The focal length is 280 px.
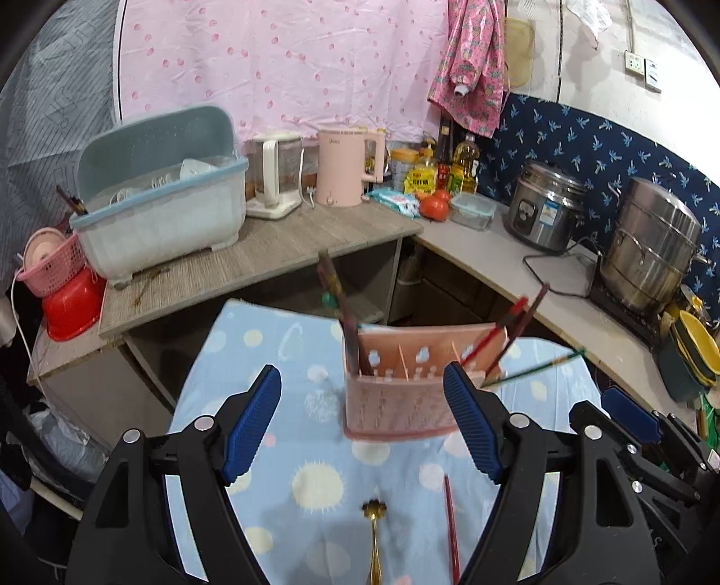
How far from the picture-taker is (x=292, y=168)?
2.223 feet

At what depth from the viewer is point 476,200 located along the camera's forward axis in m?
0.85

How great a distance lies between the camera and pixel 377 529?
0.23 m

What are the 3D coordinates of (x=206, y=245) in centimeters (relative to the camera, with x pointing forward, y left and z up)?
(52.5, 33.0, 10.1)

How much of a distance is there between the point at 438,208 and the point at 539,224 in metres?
0.33

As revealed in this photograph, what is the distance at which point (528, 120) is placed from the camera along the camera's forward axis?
31.06 inches

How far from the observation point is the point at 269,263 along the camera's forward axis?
52.6 centimetres

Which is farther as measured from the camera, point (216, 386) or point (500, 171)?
point (500, 171)

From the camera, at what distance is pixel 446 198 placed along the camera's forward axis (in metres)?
0.84

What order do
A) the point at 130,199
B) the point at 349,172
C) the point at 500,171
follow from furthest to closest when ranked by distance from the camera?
1. the point at 500,171
2. the point at 349,172
3. the point at 130,199

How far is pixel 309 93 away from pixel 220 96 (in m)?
0.28

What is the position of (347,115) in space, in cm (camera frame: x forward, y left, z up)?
(80.2, 4.5, 59.7)

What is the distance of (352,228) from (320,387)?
1.376 ft

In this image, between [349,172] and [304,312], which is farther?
[304,312]

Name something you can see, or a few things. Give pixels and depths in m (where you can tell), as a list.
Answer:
- single red chopstick [451,527]
- gold metal spoon [375,540]
- green chopstick [540,367]
- pink perforated plastic utensil holder [396,405]: 0.266 m
- blue cloth-covered counter [288,342]: 0.434 m

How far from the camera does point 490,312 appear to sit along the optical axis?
0.74 meters

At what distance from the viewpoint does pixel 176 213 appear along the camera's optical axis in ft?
1.39

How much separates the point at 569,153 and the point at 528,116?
8.74 inches
